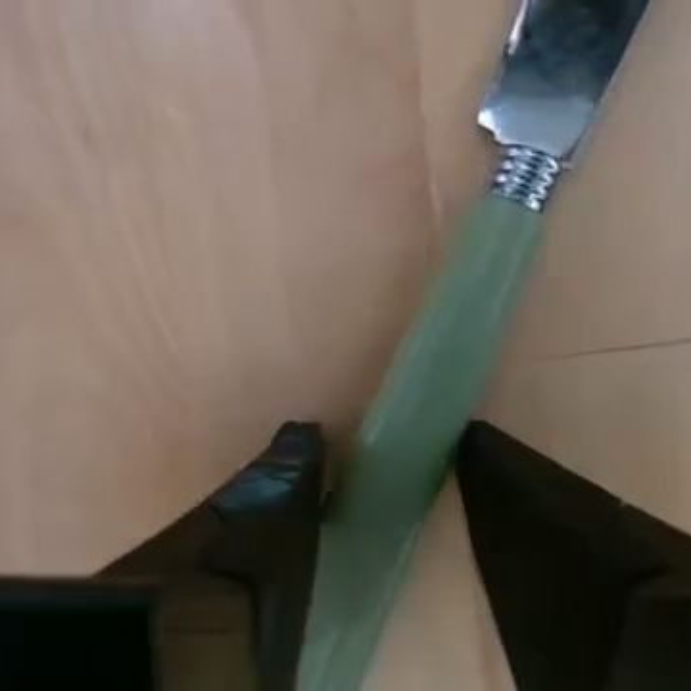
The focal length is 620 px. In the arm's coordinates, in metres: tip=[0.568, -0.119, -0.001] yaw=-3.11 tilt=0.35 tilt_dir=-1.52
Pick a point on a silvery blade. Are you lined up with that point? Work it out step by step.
Silvery blade: at (561, 81)
Spot straight below the gripper: (394, 458)
Offset right in the picture ≈ 0.026 m
Offset up in the picture ≈ 0.061 m
Picture right, in the arm's axes = (cos(yaw), sin(yaw)) = (cos(-3.11), sin(-3.11)) = (-1.000, -0.032)
Picture up, in the arm's axes = (-sin(yaw), cos(yaw)) = (0.032, -1.000)
Move = offset right × picture right + offset up × picture up = 0.026 × (-1.000, -0.032) + 0.061 × (0.032, -1.000) = (-0.024, -0.062) m
New position = tip + move = (0.568, -0.119) + (-0.024, -0.062) = (0.544, -0.181) m
Length of the move = √((-0.024)² + (-0.062)²) = 0.066 m
Lined up (within 0.02 m)? 0.066 ≥ 0.02, so no
